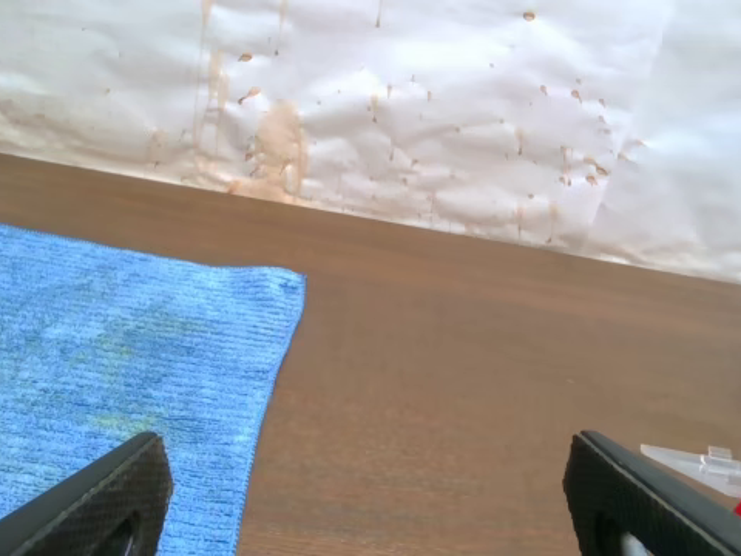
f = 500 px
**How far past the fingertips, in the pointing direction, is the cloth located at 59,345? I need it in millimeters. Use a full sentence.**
For the fingertips to be even with the cloth located at 59,345, the arm must advance 205 millimeters.

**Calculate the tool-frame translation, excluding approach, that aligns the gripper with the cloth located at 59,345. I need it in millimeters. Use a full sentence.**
The sideways and vertical offset from the gripper's axis to the cloth located at 59,345 is 220 millimeters left and 121 millimeters down.

